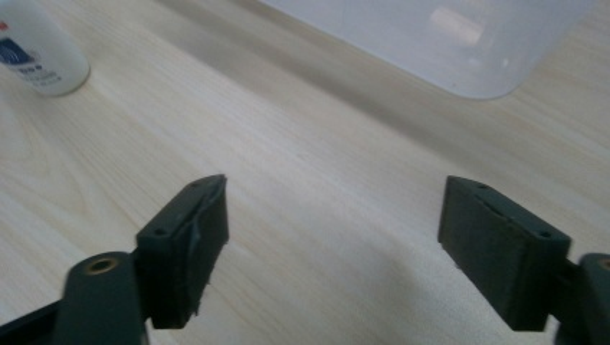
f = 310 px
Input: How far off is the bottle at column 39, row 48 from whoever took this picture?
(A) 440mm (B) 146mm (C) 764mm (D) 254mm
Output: (B)
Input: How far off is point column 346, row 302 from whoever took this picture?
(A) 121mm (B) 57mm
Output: (A)
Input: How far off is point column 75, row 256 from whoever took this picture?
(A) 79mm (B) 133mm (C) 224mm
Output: (B)
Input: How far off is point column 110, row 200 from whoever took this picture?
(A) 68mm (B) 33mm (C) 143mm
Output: (C)
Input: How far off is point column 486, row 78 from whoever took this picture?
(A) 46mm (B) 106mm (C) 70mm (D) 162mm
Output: (D)
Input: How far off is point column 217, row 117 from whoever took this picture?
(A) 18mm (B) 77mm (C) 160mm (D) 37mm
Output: (C)
